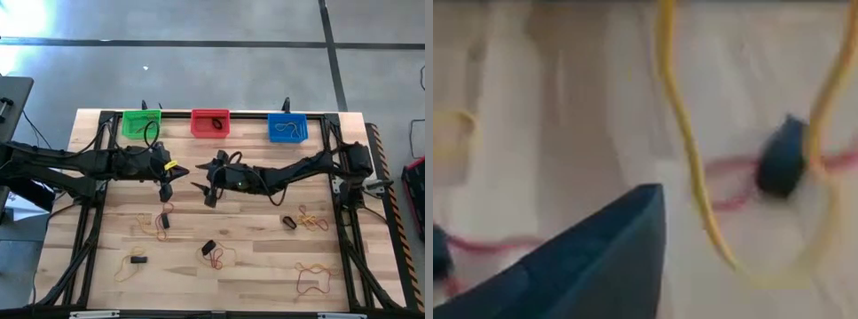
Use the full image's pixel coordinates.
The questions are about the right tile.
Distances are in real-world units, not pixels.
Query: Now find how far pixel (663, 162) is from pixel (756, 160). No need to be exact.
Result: 5 cm
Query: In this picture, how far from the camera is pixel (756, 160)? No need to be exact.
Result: 32 cm
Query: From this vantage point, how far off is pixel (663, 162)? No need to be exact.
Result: 32 cm
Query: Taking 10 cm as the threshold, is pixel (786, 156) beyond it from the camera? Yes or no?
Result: yes
